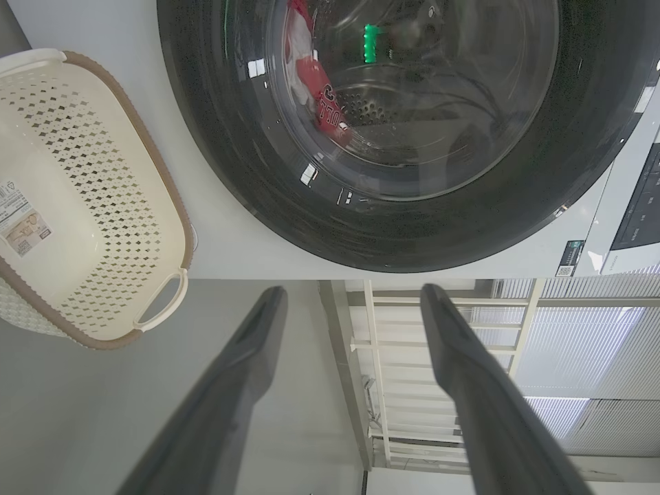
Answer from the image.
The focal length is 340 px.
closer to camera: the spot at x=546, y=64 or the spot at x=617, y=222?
the spot at x=546, y=64
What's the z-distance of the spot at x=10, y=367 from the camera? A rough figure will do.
39 cm
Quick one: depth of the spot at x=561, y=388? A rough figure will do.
162 cm
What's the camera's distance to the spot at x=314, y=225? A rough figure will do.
42 cm
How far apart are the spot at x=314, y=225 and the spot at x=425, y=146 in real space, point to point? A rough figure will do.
17 cm
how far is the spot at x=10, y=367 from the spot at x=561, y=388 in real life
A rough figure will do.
206 cm
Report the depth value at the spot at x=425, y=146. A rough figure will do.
41 cm
